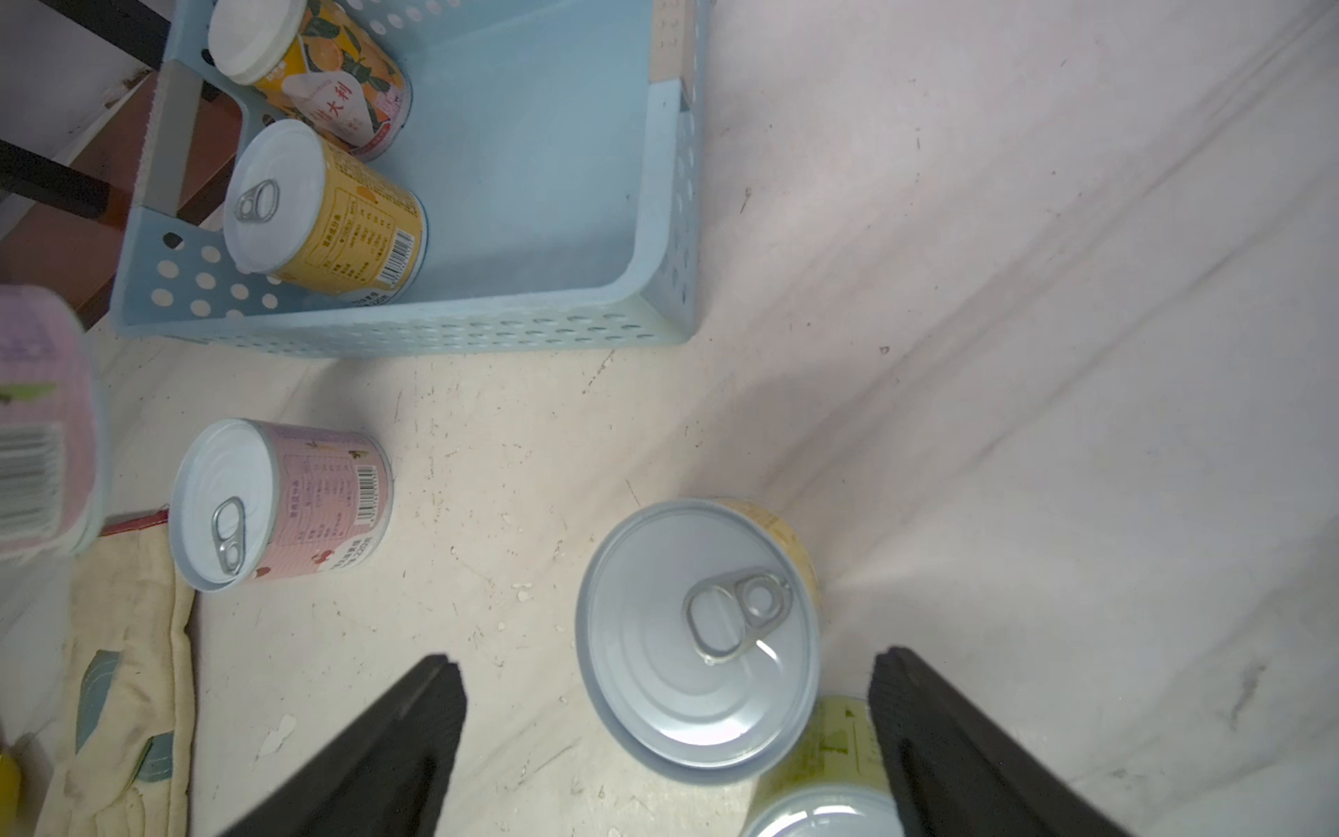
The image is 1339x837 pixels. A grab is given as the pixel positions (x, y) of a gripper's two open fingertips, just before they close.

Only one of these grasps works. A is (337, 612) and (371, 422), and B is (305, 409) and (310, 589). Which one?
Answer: B

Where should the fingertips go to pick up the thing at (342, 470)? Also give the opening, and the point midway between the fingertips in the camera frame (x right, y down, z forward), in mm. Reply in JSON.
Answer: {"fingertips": [[281, 595], [299, 413]], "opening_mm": 90, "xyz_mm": [-200, 46, 253]}

